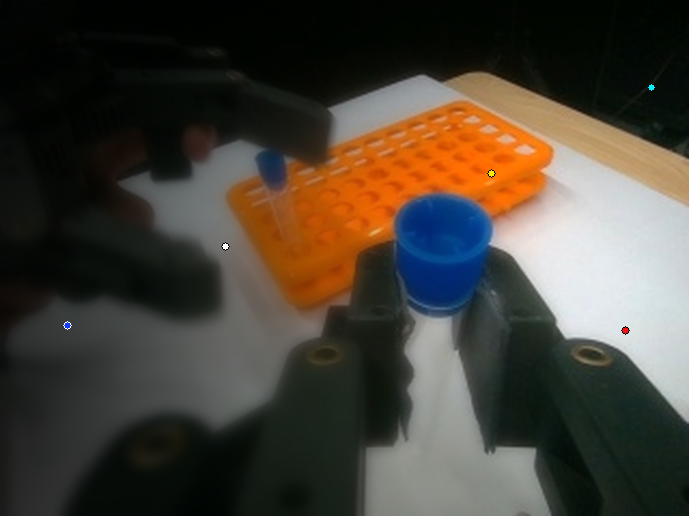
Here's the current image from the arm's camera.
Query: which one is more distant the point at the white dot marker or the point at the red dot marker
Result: point at the white dot marker
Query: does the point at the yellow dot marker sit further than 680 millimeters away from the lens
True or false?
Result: false
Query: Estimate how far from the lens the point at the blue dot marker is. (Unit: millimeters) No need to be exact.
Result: 365
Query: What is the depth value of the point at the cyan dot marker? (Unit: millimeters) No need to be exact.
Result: 1321
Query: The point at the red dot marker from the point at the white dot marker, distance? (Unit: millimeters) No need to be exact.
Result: 311
